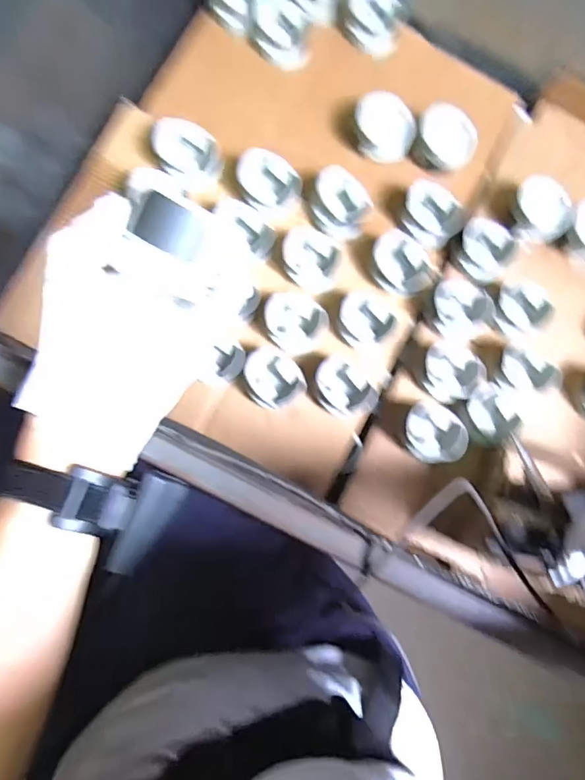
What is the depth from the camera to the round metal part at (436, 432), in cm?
67.2
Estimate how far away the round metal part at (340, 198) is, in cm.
70.8
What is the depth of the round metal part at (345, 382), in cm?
68.8
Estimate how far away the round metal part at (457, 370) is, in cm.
68.6
